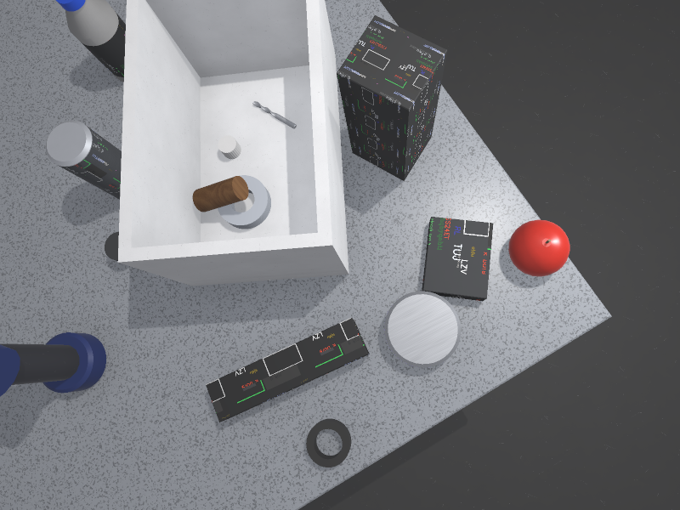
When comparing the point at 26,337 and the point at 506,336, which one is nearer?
the point at 506,336

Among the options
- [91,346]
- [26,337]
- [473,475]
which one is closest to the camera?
[91,346]

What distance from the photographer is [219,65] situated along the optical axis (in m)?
0.642

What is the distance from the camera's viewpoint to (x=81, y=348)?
0.578m

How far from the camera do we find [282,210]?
619 millimetres

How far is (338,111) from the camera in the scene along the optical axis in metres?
0.636

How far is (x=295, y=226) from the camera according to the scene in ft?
2.010

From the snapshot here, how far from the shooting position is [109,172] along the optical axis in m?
0.564

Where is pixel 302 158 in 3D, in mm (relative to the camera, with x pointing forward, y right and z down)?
(629, -49, -125)

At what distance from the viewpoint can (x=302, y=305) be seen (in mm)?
595

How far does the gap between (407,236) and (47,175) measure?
0.498 m

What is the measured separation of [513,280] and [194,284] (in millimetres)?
387

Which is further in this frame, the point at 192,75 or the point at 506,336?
the point at 192,75

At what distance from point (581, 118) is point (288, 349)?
1.177 meters

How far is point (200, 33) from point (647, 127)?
1.244 m

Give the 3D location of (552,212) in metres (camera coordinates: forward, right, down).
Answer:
(1.298, 0.566, -0.112)

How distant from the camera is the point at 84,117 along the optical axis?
67.8 cm

